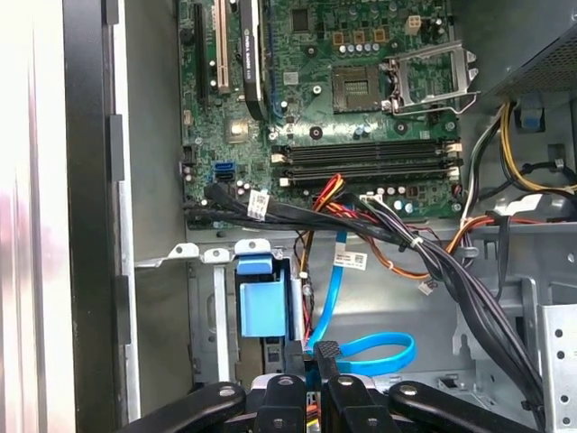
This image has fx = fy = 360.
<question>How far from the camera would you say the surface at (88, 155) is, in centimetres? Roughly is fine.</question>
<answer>16 cm</answer>
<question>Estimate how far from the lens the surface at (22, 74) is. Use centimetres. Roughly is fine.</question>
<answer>35 cm</answer>
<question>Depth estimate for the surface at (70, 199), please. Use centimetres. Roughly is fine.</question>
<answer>16 cm</answer>
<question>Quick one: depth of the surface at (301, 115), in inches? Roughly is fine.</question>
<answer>13 in</answer>
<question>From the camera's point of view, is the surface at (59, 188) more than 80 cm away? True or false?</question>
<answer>false</answer>
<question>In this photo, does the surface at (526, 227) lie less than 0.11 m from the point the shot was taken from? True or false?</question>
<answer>false</answer>
